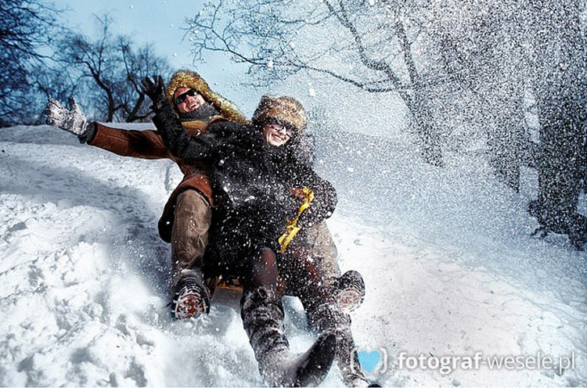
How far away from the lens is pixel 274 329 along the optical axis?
1.37 metres

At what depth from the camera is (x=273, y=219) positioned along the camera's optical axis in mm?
1828

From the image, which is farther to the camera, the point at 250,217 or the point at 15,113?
the point at 15,113

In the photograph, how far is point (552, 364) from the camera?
5.88ft

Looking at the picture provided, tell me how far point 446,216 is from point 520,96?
192 cm

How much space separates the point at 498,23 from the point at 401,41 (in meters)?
1.43

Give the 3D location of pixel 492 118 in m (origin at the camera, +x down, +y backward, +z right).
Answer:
(-0.90, -4.45, 2.37)

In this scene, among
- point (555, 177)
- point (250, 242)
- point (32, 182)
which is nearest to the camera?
point (250, 242)

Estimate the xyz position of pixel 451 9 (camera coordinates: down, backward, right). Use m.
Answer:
(-2.55, -5.18, 2.19)

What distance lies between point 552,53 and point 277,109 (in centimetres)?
350

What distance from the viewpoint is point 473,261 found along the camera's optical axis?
265 centimetres

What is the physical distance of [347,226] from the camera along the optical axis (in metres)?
2.98

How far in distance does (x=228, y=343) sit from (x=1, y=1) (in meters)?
11.0

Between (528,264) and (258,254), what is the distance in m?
2.25

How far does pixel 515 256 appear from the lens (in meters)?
2.92

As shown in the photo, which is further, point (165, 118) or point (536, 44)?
point (536, 44)

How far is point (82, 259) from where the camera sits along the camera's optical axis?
1859 millimetres

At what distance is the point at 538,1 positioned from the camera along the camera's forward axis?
13.9ft

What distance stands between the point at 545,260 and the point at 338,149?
3.13 metres

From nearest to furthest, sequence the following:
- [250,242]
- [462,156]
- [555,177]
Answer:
[250,242] < [555,177] < [462,156]

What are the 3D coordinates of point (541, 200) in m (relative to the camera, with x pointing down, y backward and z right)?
(0.07, -3.69, 2.45)

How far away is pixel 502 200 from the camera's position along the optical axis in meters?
3.92

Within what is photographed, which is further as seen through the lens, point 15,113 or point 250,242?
point 15,113
